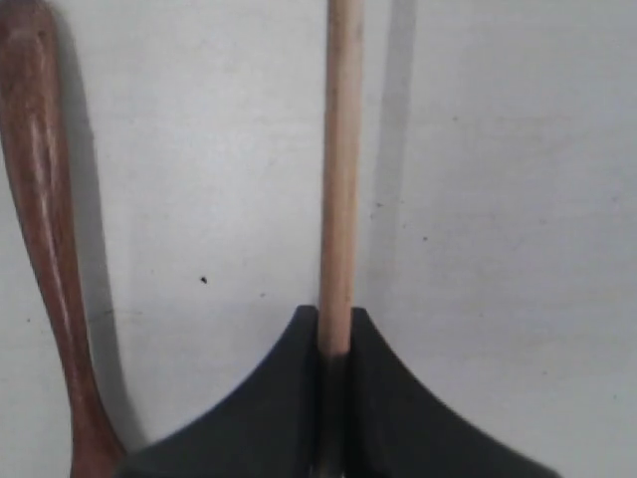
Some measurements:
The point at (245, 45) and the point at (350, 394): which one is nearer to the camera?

The point at (350, 394).

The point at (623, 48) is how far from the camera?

112 mm.

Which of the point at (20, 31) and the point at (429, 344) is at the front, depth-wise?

The point at (20, 31).

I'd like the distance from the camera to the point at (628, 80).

113 mm.

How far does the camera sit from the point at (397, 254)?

125 mm.

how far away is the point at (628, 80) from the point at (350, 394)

94 mm.

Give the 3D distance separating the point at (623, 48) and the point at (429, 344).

84 mm.

